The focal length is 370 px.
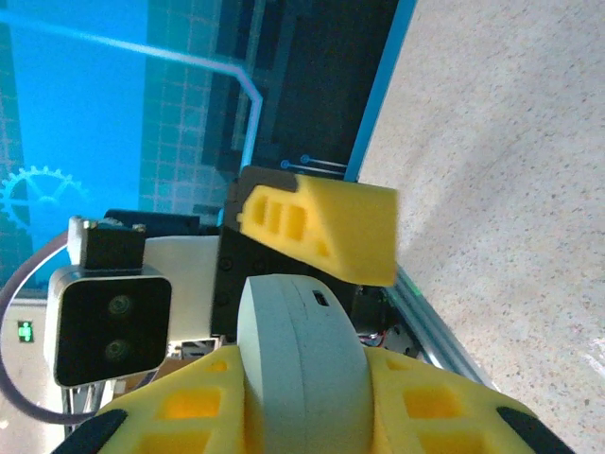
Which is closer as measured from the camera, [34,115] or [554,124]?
[554,124]

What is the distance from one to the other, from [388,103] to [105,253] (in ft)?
1.963

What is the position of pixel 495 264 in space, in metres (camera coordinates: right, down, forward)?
(0.206, 0.036, 0.395)

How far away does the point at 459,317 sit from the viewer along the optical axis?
43.7cm

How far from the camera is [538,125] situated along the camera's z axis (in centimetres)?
36.2

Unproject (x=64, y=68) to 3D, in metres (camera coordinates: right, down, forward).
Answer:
(-0.393, -0.266, 0.601)

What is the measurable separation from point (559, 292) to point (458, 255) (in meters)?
0.131

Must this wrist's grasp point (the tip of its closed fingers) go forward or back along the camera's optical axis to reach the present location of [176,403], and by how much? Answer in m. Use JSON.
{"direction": "back", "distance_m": 0.023}

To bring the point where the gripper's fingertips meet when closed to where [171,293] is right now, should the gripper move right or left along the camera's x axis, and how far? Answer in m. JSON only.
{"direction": "left", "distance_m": 0.056}

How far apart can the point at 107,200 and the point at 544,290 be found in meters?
0.730

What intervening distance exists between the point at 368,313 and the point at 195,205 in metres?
0.432

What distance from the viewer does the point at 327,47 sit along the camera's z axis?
0.677 metres

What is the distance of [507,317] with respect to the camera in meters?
0.375

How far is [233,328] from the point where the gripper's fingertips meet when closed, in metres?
0.083

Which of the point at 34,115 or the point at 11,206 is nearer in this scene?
the point at 34,115

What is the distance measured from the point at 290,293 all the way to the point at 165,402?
0.118 ft

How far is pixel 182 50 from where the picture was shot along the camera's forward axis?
628 millimetres

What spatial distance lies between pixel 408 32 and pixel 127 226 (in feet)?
1.996

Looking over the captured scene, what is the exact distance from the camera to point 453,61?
493 millimetres

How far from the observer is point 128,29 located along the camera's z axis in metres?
0.594

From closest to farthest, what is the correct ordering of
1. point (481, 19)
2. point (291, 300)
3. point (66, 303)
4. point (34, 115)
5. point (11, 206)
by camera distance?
1. point (291, 300)
2. point (66, 303)
3. point (481, 19)
4. point (34, 115)
5. point (11, 206)

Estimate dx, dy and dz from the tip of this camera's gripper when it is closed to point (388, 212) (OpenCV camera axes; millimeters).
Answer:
(23, -40, 15)

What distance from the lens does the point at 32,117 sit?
2.050 ft

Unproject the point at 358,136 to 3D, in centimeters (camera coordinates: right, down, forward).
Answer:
(11.4, -19.5, 76.8)

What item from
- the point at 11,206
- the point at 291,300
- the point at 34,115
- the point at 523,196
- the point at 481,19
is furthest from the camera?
the point at 11,206

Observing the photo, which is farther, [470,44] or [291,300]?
[470,44]

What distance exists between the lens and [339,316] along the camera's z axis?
8.7 centimetres
